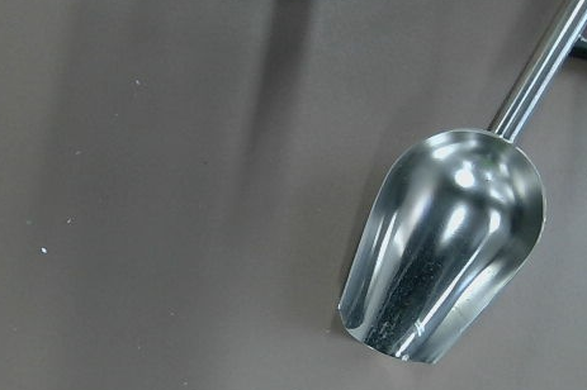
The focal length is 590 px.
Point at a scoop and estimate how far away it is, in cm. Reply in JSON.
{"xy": [455, 219], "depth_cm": 35.2}
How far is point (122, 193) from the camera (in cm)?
36.3
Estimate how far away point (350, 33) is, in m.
0.373
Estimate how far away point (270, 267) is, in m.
0.369
